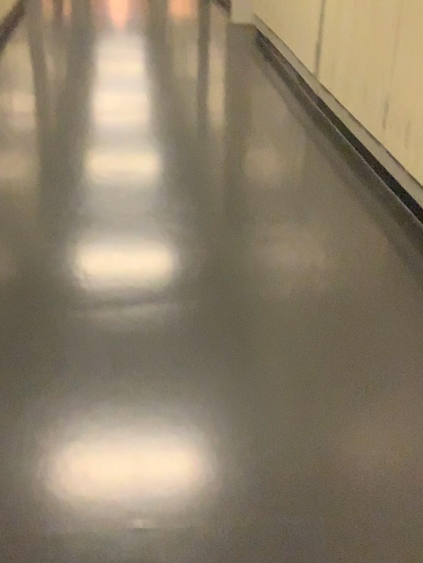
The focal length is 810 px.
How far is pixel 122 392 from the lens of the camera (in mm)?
2258

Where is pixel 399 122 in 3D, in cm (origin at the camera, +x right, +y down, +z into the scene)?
(80, -67, 345)

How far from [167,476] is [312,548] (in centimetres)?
39

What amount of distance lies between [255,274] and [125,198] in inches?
34.5

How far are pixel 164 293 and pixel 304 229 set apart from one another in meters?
0.81

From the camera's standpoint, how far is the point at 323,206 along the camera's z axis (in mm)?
3555

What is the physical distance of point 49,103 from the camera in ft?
15.8

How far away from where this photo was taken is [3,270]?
2.89m

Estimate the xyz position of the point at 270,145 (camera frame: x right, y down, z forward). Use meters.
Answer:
(0.31, -0.73, 4.31)

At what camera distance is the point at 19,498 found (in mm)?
1871

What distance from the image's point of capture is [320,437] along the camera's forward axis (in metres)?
2.12

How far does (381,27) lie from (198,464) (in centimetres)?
239

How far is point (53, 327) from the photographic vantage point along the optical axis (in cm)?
256

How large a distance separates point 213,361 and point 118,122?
2464 millimetres

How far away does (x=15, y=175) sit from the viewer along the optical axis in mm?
3760

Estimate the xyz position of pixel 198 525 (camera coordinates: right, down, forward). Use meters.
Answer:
(-0.03, 0.55, 1.82)

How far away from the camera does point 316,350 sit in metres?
2.50
